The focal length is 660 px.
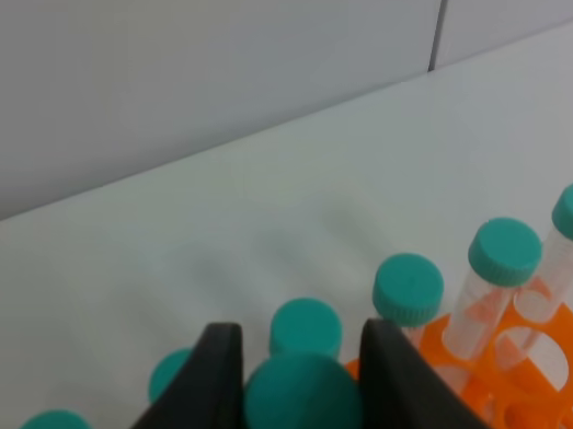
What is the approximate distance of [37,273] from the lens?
330 mm

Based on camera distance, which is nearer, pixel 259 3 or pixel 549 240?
pixel 549 240

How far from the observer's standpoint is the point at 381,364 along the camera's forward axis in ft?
0.338

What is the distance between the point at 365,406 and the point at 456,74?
36.4 cm

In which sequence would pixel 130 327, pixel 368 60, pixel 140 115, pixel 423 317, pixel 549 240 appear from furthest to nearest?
1. pixel 368 60
2. pixel 140 115
3. pixel 130 327
4. pixel 549 240
5. pixel 423 317

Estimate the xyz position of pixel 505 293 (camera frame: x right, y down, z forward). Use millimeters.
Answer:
(70, 25, 213)

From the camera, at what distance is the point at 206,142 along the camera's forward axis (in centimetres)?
39.5

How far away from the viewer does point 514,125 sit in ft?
1.344

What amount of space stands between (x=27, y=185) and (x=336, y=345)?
0.770 ft

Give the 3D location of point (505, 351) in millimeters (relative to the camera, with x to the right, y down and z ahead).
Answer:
(89, 56, 274)

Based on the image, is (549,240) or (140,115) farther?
(140,115)

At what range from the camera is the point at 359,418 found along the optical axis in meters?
0.105

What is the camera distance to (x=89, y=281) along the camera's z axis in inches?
12.88

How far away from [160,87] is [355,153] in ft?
0.389

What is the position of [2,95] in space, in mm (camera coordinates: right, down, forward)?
(-131, -55, 309)

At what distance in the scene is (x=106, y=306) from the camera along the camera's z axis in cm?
31.8

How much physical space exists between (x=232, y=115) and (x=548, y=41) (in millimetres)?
237

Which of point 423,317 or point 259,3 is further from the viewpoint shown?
point 259,3

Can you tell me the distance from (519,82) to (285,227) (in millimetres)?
198

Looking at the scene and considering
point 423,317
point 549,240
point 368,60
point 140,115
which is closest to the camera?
point 423,317

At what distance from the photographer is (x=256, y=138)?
39.7cm

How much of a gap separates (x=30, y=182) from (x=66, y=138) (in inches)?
1.27

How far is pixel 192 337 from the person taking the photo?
30.8 cm
